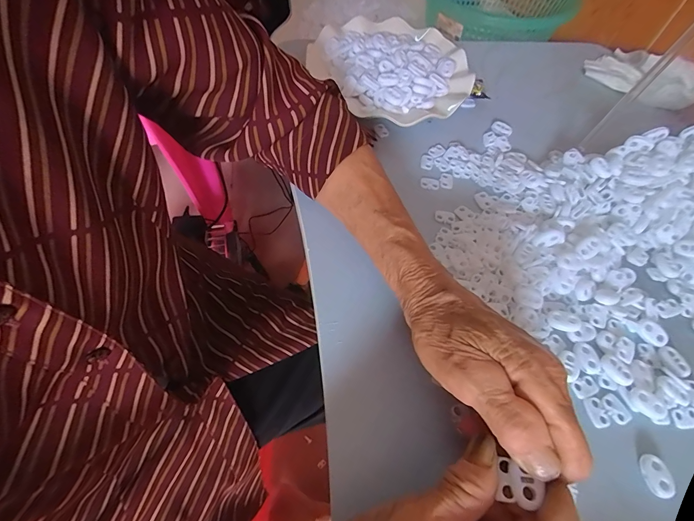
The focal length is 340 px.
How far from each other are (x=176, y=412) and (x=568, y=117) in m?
0.58

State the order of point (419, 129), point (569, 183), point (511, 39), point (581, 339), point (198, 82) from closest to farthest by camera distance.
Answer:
point (198, 82) < point (581, 339) < point (569, 183) < point (419, 129) < point (511, 39)

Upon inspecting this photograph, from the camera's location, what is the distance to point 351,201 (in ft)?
0.84

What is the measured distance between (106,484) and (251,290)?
8.37 inches

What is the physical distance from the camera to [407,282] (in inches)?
8.56

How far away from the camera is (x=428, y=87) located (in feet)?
1.21

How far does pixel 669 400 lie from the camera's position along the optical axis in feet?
0.76

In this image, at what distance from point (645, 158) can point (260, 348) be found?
0.41m

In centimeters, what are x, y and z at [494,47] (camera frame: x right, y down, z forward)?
(20.9, -30.2, 48.6)

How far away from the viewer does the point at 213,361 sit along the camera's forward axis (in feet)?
1.15

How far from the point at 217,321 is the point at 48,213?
21.8 centimetres

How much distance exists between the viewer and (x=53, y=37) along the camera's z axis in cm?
15.0

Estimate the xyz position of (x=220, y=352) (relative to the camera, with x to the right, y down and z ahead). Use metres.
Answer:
(-0.131, 0.095, 0.357)

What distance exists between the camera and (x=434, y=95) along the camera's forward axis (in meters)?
0.37

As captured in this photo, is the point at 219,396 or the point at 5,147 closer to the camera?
the point at 5,147

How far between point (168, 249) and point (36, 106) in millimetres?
134

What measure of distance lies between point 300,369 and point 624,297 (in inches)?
13.54

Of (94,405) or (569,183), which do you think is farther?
(569,183)

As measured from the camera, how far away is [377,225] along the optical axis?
0.791 feet

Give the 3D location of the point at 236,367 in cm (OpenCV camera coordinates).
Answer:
(-11.5, 11.1, 35.9)

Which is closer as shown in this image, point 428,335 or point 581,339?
point 428,335

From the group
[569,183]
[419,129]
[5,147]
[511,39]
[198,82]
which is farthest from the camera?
[511,39]

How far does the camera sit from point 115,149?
0.20 metres
